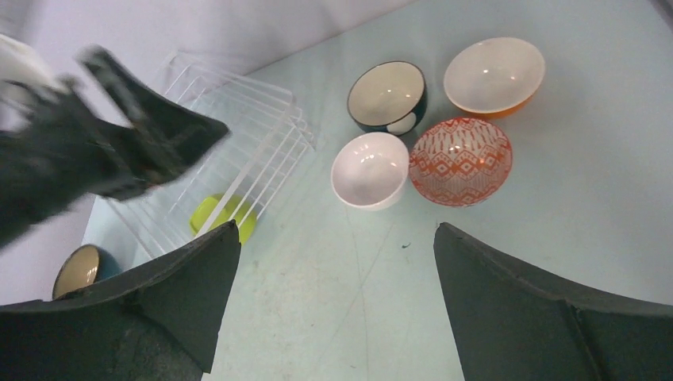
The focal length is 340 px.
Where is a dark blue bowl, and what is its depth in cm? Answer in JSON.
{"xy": [389, 90], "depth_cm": 51.7}
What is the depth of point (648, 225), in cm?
34.0
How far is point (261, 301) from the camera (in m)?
0.503
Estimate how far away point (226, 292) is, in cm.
13.2
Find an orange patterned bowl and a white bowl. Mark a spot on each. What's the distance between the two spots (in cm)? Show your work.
Orange patterned bowl: at (461, 154), depth ≈ 44.4 cm
White bowl: at (494, 75), depth ≈ 45.5 cm
Gap across the image ≈ 11.7 cm
Depth gap = 45.5 − 44.4 = 1.1 cm
Distance = √(gap across the image² + depth gap²) = √(11.7² + 1.1²) = 11.8 cm
